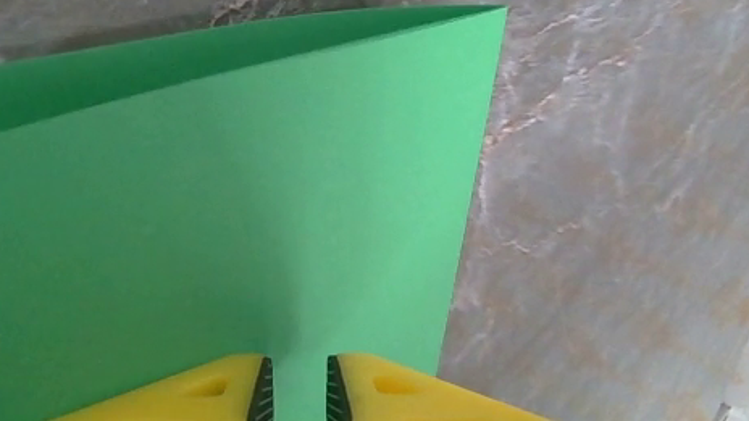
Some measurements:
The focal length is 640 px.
L/R of the green paper at (70, 244) w.r.t. gripper ... left
Vertical TCP aim correction toward the green paper at (70, 244) (wrist cam) ... up
